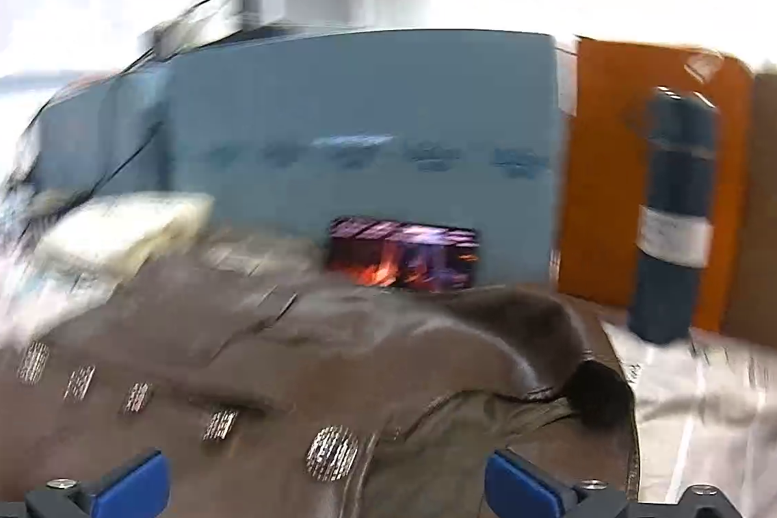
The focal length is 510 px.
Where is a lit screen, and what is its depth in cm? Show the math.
Location: (402, 254)
Opposite edges: (325, 247), (477, 263)
Apparent size = sqrt((477 - 325)^2 + (263 - 247)^2) = 153 px
Actual size ≈ 16.2 cm
Depth = focal length * actual size / apparent size = 510 * 16.2 / 153 = 54.0 cm
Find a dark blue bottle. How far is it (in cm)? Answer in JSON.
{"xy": [674, 213], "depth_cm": 34.2}
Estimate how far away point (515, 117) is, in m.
0.434
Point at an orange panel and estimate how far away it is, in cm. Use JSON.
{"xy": [602, 171], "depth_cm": 44.5}
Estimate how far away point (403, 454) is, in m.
0.242
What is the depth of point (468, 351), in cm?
31.7
